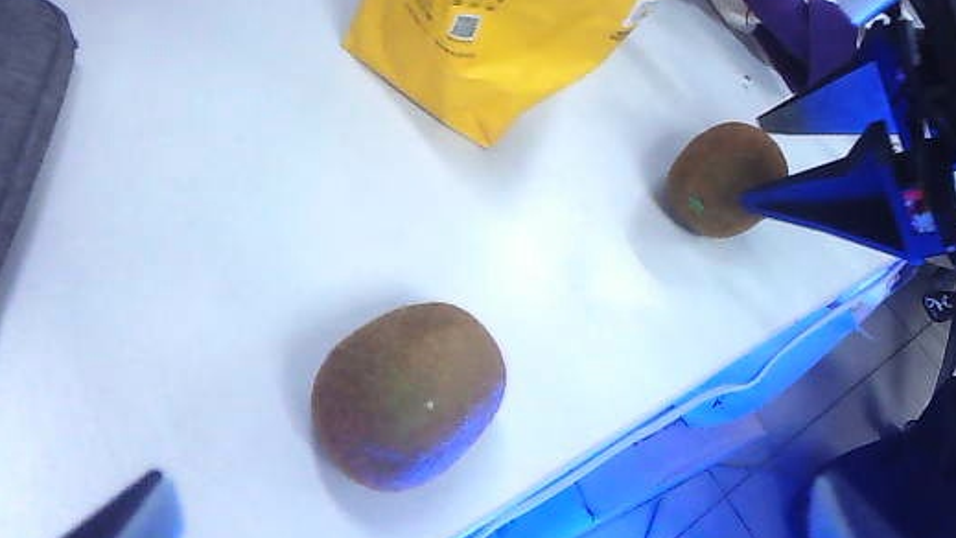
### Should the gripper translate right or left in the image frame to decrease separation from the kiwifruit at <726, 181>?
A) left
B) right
B) right

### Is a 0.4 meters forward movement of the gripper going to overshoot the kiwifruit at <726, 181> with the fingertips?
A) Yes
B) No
A) Yes

